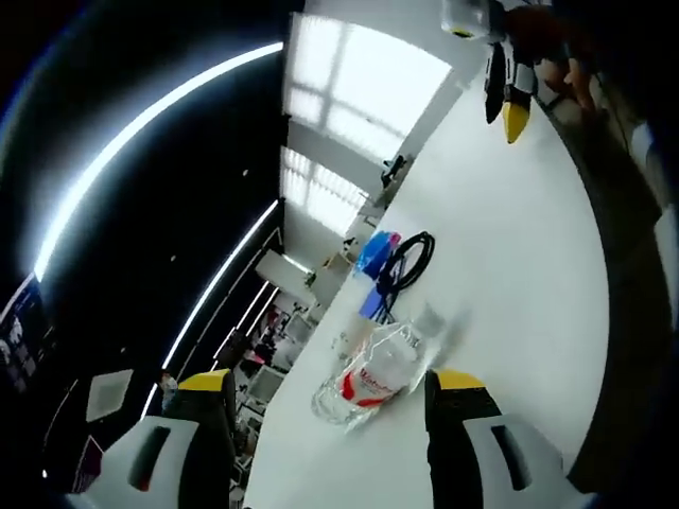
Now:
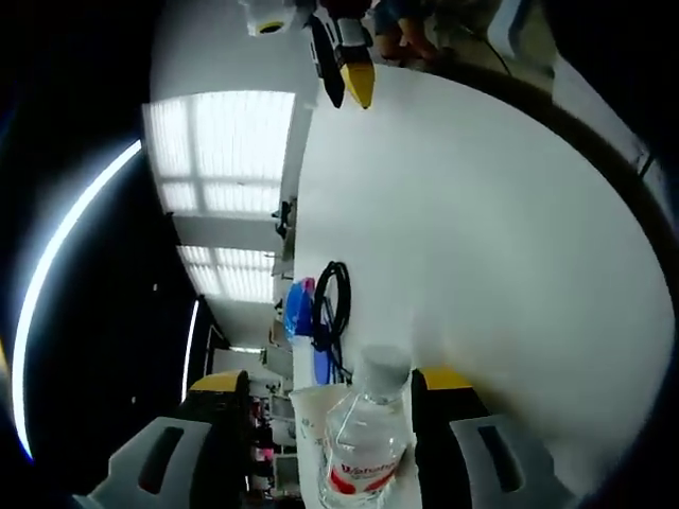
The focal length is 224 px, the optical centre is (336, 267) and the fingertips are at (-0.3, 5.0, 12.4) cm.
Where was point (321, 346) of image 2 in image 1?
[381, 290]
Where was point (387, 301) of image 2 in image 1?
[453, 282]
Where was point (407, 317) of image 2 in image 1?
[464, 302]
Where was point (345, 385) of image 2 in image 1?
[386, 325]
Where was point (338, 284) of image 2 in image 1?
[422, 253]
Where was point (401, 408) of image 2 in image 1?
[421, 358]
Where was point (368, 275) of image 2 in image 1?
[449, 257]
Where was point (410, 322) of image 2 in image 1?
[460, 304]
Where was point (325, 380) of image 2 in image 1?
[369, 315]
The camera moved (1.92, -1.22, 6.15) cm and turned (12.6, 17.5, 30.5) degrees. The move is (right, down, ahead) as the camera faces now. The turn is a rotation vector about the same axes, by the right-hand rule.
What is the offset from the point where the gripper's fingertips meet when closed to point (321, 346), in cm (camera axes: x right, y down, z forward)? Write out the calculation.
Match in image 1: (381, 290)
Lens distortion: too large to triangulate
Estimated depth ≈ 33.7 cm
Right of the camera ≈ -2.3 cm
Down from the camera ≈ 12.3 cm
Offset = (right, down, depth) - fingertips = (-2.3, 12.3, 33.7) - (-0.3, 5.0, 12.4) = (-2.0, 7.3, 21.3) cm
Between the fingers? no
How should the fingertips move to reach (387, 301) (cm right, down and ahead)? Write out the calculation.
Match in image 1: (453, 282)
Lens distortion: too large to triangulate
Estimated depth ≈ 19.6 cm
Right of the camera = (x - centre x) × depth / focal length = (387 - 336) × 19.6 / 224 = 4.5 cm
Down from the camera = (y - centre y) × depth / focal length = (301 - 267) × 19.6 / 224 = 3.0 cm
Offset = (right, down, depth) - fingertips = (4.5, 3.0, 19.6) - (-0.3, 5.0, 12.4) = (4.8, -2.0, 7.2) cm
Between the fingers? no
